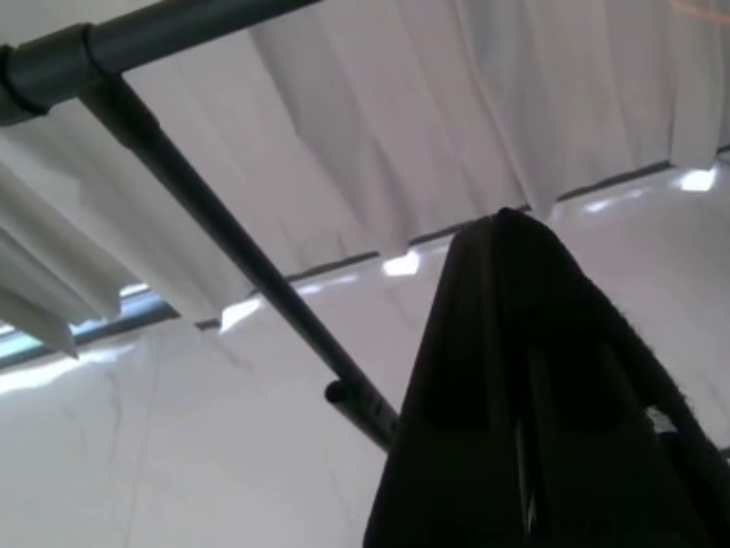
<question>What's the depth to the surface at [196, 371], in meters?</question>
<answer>Around 1.734 meters.</answer>
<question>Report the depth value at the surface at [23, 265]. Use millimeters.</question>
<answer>I'd say 1648 millimeters.</answer>
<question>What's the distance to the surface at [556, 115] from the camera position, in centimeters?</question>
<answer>Looks like 141.7 centimeters.</answer>
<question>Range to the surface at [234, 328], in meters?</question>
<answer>Depth: 1.768 meters.</answer>
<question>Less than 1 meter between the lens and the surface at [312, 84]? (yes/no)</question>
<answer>No</answer>
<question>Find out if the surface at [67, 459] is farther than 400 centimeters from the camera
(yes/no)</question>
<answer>No</answer>
